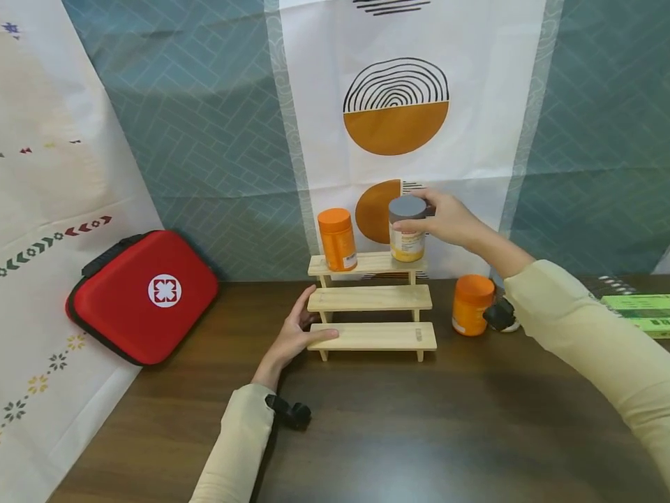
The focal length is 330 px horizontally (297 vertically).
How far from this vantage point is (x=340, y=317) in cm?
61.3

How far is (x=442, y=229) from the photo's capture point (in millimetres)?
407

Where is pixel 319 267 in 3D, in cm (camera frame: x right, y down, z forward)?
(-2.7, 3.1, 57.7)

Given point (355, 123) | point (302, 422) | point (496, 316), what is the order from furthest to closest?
point (355, 123) > point (302, 422) > point (496, 316)

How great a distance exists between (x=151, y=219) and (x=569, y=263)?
78.7cm

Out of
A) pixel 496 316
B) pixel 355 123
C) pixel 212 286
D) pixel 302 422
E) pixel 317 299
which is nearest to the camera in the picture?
pixel 496 316

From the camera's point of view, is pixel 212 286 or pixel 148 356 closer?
pixel 148 356

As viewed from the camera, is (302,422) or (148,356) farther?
(148,356)

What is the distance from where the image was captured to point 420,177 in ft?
1.820

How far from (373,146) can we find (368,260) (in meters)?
0.206

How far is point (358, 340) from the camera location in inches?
20.62

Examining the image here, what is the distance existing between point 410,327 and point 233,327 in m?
0.344

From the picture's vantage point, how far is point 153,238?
1.960 feet

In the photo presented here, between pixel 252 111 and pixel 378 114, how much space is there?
184 mm

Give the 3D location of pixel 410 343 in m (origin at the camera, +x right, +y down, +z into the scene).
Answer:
(0.116, 0.157, 0.513)

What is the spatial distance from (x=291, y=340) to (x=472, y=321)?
28.7cm

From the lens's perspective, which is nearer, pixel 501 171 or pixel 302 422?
pixel 302 422

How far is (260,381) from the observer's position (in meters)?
0.468

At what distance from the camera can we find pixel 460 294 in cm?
51.3

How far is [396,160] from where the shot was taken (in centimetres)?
53.5

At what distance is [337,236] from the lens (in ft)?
1.663

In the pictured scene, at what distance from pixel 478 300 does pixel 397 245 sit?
0.151 meters

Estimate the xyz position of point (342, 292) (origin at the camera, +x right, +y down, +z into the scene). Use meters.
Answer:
(0.013, 0.079, 0.567)
